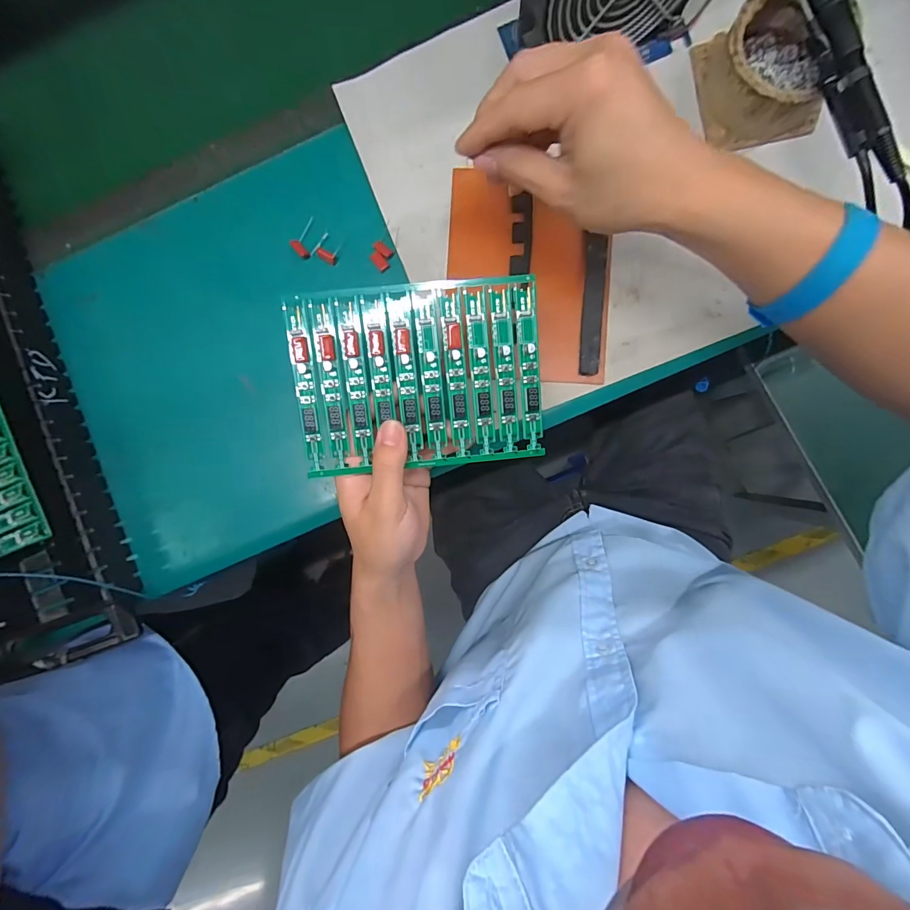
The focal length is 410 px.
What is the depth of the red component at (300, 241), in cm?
34.8
